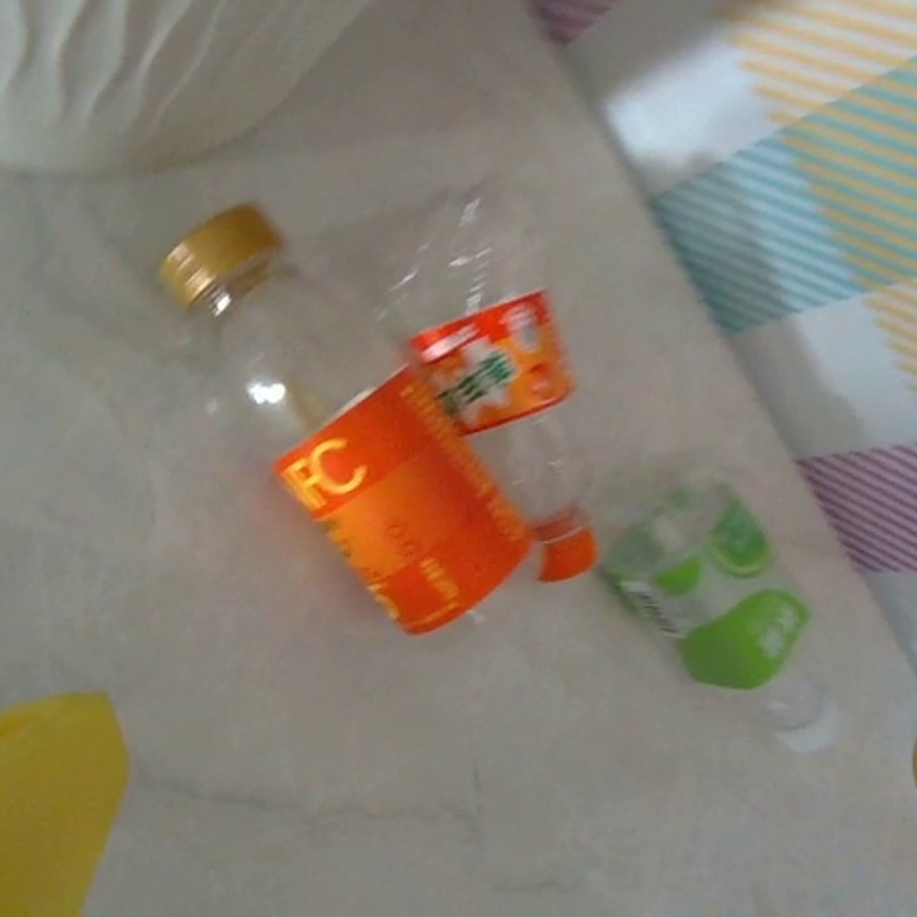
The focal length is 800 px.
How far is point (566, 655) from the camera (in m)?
0.350
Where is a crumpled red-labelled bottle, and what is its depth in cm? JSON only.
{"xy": [493, 372], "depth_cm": 28.6}
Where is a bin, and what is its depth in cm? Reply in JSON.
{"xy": [99, 49], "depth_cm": 18.9}
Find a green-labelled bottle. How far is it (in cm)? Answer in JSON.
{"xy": [716, 590], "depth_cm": 32.9}
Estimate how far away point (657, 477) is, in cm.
39.3
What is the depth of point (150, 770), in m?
0.253
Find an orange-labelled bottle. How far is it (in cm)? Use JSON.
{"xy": [398, 524], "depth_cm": 25.3}
